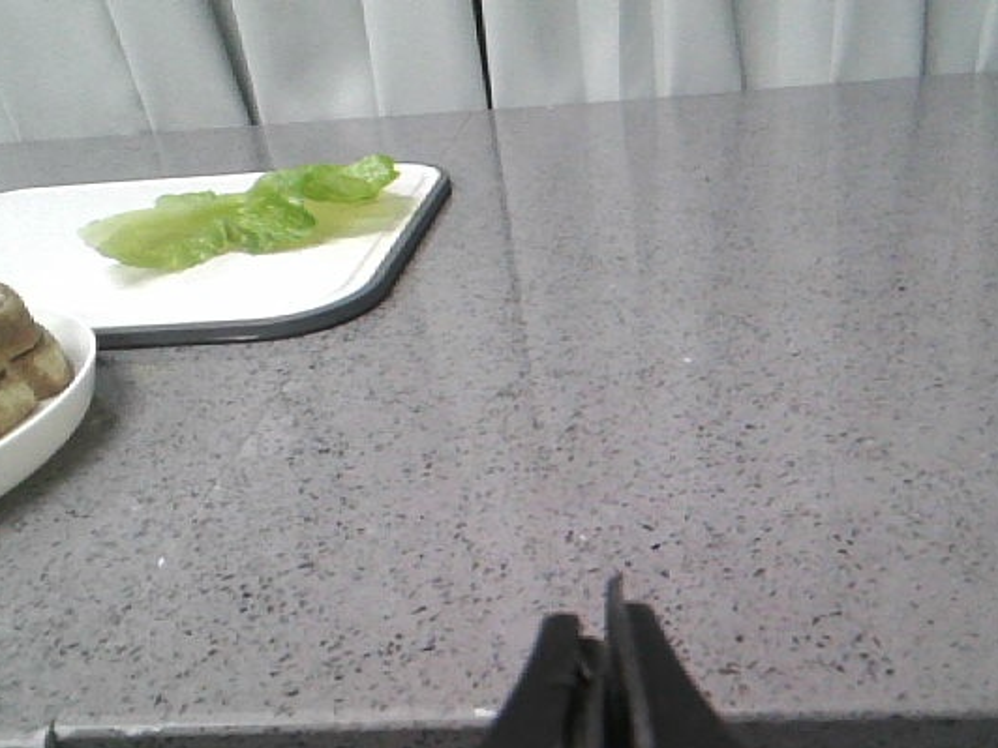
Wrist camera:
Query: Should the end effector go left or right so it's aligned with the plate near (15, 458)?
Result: left
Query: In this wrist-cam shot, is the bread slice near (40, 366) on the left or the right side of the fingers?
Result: left
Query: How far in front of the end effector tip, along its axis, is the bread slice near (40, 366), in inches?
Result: around 8.7 in
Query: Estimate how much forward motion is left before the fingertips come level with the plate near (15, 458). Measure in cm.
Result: around 16.5 cm
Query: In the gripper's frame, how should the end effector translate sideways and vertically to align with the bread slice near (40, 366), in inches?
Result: left: 7.8 in / down: 1.0 in
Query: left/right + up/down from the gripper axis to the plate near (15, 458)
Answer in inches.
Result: left: 7.0 in / down: 1.5 in
